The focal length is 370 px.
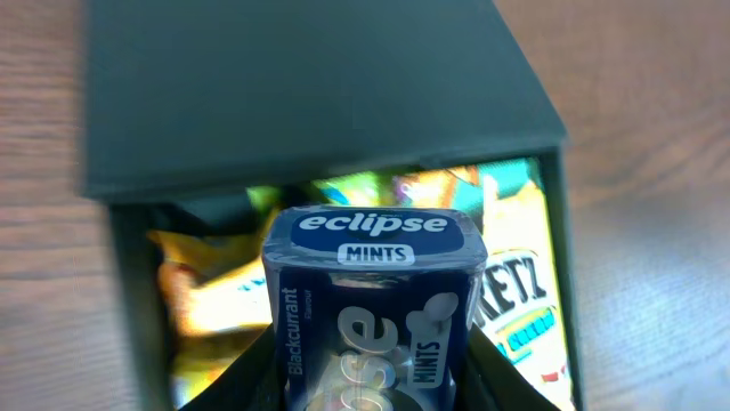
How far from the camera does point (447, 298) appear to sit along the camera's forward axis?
0.062 meters

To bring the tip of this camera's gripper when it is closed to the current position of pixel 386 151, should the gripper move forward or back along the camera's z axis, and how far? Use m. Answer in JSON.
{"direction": "forward", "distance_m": 0.050}

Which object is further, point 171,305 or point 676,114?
point 676,114

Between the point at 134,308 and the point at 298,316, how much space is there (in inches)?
4.43

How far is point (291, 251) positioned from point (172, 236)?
13.2 centimetres

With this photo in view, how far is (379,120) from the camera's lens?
0.149 metres

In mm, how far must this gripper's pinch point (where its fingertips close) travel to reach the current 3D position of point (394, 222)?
40

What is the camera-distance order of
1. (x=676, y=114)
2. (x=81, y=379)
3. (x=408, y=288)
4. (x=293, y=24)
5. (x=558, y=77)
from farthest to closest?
(x=676, y=114) > (x=558, y=77) > (x=81, y=379) > (x=293, y=24) > (x=408, y=288)

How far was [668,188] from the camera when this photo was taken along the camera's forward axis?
0.318 metres

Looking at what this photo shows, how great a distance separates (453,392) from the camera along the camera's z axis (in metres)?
0.072

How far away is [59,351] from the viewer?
0.178 metres

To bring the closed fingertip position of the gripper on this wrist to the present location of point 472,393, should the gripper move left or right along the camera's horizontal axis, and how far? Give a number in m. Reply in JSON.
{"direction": "right", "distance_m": 0.022}

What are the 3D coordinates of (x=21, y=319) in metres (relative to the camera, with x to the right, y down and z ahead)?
(-0.163, 0.053, 0.173)

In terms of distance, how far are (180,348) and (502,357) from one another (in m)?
0.141

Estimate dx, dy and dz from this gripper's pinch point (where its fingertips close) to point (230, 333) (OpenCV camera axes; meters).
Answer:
(-0.058, 0.021, 0.064)

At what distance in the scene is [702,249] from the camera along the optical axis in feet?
1.097

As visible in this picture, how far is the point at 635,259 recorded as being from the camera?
1.004 ft

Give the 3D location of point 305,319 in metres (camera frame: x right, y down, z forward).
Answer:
(-0.011, 0.020, 0.065)

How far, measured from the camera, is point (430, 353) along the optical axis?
2.61 inches

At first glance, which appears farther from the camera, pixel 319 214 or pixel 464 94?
pixel 464 94

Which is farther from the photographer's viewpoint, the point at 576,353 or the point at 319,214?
the point at 576,353

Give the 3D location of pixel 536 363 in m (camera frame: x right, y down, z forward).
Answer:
(0.078, 0.073, 0.171)

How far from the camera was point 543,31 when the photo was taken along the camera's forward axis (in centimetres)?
27.1

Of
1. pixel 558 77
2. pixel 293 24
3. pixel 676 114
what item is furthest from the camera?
pixel 676 114

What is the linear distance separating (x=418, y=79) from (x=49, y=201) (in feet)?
0.600

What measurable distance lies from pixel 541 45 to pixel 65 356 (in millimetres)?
348

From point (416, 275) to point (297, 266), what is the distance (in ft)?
0.064
